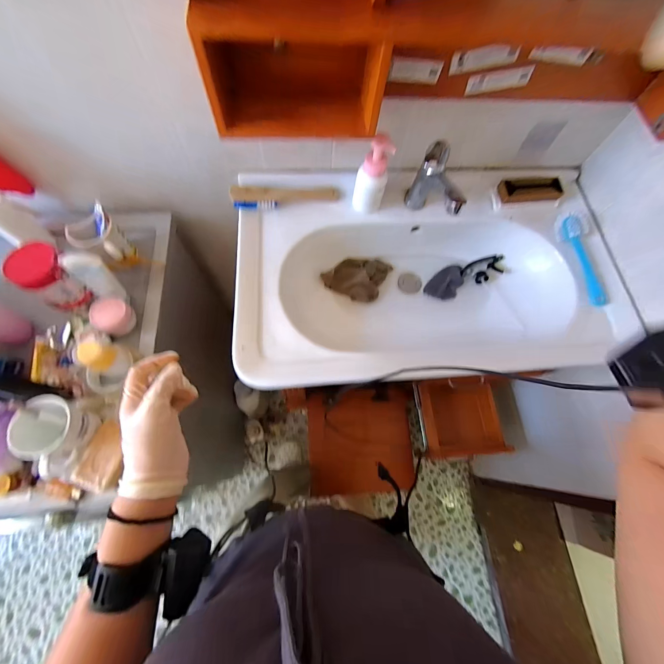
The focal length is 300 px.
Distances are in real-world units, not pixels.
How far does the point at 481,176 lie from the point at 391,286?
1.127 ft

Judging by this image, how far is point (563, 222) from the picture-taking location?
674mm

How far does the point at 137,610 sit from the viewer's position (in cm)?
27.2

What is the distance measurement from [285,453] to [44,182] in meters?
1.09

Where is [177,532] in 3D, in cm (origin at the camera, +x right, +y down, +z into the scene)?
(-57.8, 75.0, 113.6)

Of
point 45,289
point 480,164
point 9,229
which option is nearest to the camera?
point 45,289

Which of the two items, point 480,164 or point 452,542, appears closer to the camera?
point 480,164

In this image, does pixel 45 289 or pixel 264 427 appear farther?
pixel 264 427

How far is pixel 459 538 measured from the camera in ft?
3.85

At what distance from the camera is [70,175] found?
0.65 metres

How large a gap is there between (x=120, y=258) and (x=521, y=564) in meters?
1.59

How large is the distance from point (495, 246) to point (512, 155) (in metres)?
0.20

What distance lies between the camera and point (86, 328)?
0.57 metres

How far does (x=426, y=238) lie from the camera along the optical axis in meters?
0.73

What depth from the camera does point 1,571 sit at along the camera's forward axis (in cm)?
105.1

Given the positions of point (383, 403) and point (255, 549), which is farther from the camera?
point (383, 403)

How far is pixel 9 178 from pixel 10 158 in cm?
4.7

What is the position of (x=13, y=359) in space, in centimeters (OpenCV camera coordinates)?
(-57.0, 4.9, 54.3)

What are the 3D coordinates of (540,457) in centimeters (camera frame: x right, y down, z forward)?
(63.4, 38.0, 92.3)

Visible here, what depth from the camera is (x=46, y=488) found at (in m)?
0.49

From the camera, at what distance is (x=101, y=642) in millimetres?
251

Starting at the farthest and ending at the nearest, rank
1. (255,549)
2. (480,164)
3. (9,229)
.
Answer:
(480,164)
(9,229)
(255,549)

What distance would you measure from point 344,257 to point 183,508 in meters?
1.12
